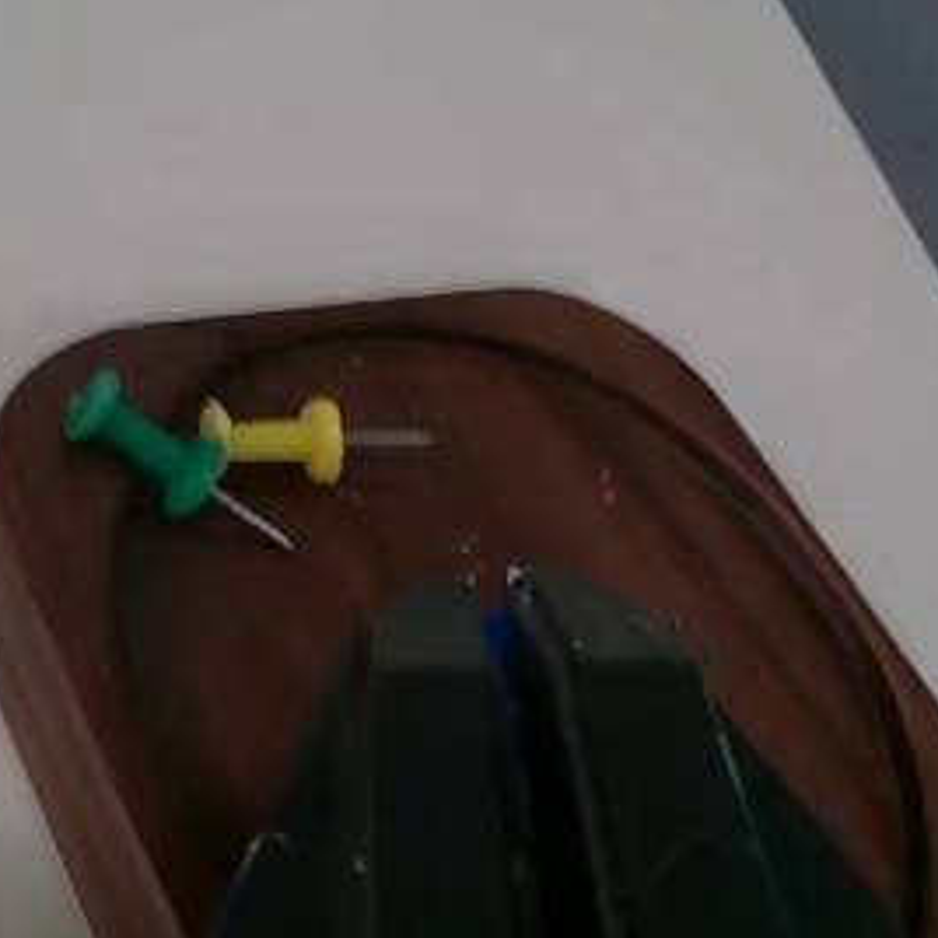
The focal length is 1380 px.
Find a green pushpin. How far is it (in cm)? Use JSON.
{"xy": [183, 463], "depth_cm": 13.3}
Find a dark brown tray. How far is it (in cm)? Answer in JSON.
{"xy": [162, 652], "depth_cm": 12.1}
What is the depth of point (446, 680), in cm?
7.6
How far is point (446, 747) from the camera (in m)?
0.071
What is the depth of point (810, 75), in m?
0.291
